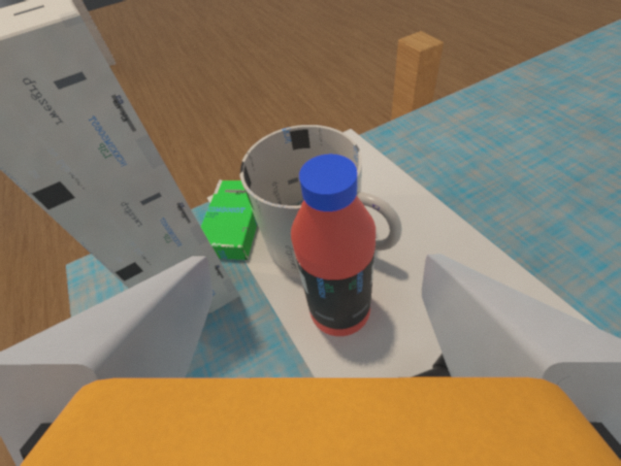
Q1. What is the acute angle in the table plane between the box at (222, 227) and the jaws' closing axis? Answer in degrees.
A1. 83

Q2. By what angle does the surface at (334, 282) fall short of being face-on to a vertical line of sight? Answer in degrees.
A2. 90

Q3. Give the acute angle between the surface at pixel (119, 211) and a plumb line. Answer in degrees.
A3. 0

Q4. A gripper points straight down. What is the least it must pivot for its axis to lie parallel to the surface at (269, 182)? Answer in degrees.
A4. 1

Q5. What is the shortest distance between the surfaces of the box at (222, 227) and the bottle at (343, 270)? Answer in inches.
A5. 3

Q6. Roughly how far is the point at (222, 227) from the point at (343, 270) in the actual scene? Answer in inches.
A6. 7

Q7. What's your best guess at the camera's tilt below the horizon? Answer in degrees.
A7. 52

